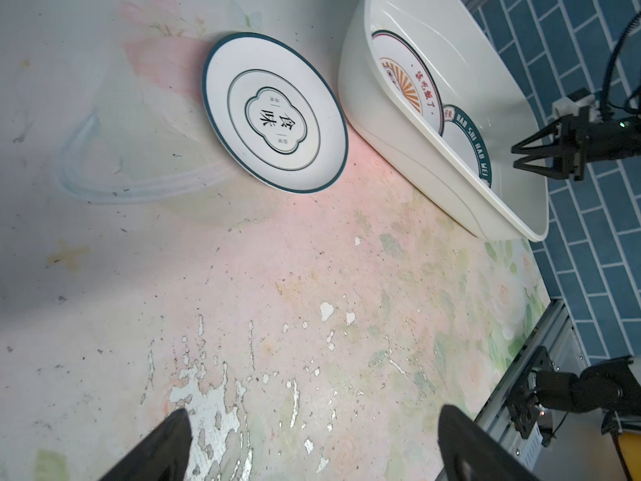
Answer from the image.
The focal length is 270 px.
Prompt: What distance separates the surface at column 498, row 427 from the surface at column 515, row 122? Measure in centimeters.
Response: 55.4 cm or so.

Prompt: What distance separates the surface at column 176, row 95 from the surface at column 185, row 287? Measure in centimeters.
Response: 17.3 cm or so.

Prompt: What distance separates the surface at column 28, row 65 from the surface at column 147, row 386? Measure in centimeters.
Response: 24.6 cm or so.

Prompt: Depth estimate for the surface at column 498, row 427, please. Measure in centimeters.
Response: Depth: 42.8 cm.

